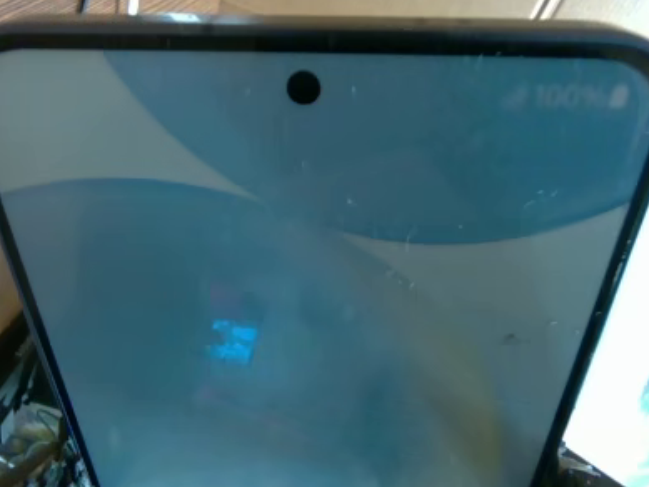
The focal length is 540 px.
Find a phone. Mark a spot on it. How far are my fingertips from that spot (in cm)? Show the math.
Where the fingertips would meet: pixel (313, 464), depth ≈ 9.5 cm
Phone: pixel (319, 204), depth ≈ 6.3 cm
Ahead = object depth − fingertip depth = 6.3 − 9.5 = -3.2 cm
Right of the fingertips ≈ 0.1 cm
Down from the fingertips ≈ -4.2 cm
Distance = √(ahead² + right² + down²) = √((-3.2)² + 0.1² + (-4.2)²) = 5.3 cm
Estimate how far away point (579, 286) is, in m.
0.066
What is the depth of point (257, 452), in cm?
8.2
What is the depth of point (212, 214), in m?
0.064
